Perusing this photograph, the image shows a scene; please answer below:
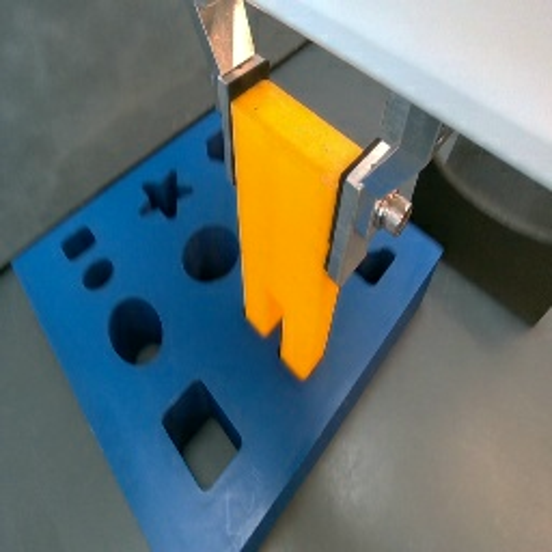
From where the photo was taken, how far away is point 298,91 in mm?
436

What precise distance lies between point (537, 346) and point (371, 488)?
0.158 m

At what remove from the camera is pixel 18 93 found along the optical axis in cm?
31.3

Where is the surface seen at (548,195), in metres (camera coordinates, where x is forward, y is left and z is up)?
(0.298, -0.249, 0.056)

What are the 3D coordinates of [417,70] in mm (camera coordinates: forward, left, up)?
(68, -30, 32)

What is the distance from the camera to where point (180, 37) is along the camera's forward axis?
1.286 ft

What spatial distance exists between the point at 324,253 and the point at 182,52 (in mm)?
351

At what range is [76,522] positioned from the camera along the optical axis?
0.212m

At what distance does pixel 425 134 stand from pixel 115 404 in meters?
0.189

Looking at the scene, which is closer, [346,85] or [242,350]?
[242,350]

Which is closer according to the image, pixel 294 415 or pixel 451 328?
pixel 294 415

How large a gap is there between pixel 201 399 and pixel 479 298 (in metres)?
0.231

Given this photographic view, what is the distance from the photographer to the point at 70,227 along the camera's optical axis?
10.42 inches

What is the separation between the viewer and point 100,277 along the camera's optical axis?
255 millimetres

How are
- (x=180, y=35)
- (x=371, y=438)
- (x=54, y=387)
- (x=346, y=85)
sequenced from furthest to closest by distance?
(x=346, y=85), (x=180, y=35), (x=54, y=387), (x=371, y=438)

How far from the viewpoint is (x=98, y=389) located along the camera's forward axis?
0.201 m

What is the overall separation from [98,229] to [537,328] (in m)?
0.349

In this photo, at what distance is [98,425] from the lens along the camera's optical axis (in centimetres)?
19.0

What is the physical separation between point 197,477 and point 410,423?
0.147 meters

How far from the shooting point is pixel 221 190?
276mm

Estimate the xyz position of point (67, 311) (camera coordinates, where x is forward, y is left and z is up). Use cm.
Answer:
(22.7, 13.7, -1.7)

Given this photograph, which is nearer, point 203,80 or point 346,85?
point 203,80

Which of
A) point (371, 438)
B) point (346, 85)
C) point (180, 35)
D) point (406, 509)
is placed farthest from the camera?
point (346, 85)
